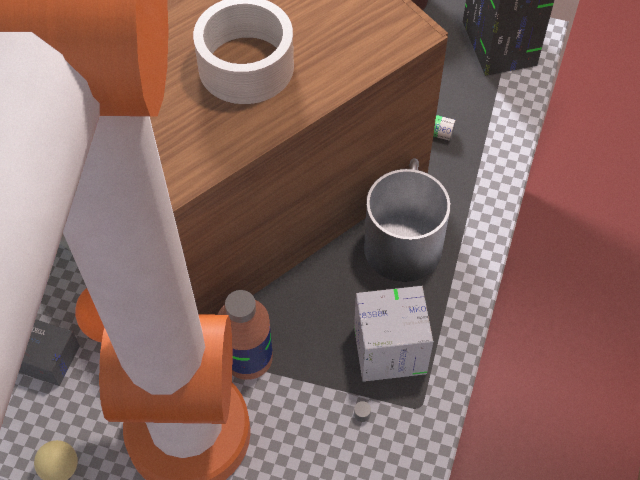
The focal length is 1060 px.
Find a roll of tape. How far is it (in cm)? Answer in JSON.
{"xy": [241, 25], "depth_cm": 105.1}
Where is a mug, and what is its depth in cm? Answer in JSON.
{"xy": [406, 215], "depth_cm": 124.2}
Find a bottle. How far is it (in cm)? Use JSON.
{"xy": [248, 335], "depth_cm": 106.1}
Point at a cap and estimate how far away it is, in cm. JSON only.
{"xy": [362, 411], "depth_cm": 110.6}
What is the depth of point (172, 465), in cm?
105.5
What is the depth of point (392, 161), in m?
1.186
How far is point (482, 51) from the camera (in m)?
1.344
